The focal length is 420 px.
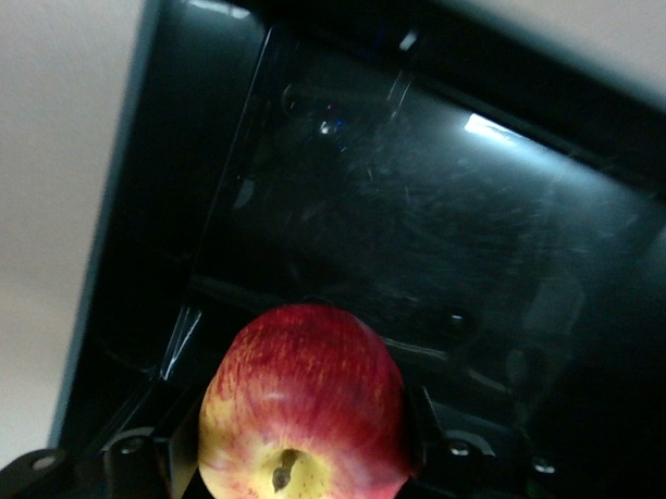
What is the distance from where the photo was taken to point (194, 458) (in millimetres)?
131

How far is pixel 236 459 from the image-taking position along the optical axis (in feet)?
0.400

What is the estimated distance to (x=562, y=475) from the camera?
99 millimetres

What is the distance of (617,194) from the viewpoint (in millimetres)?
216

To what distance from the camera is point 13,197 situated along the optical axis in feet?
0.768

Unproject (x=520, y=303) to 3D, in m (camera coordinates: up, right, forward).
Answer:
(-0.031, 0.107, 0.238)

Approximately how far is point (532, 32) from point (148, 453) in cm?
22.5

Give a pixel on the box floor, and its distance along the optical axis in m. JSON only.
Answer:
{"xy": [417, 229], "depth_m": 0.226}

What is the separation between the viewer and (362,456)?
4.68 inches

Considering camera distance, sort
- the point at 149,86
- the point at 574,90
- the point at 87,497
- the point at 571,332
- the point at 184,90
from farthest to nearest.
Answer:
the point at 571,332
the point at 574,90
the point at 184,90
the point at 149,86
the point at 87,497

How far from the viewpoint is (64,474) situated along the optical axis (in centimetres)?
9.8

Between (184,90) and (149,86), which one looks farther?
(184,90)

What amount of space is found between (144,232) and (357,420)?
4.40 inches

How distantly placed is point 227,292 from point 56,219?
0.105 m

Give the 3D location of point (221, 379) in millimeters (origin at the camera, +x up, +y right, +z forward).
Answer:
(-41, -35, 132)

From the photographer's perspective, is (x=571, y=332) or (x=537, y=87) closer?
(x=537, y=87)

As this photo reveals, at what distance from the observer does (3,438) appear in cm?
29.1

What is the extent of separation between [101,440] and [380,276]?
0.559ft
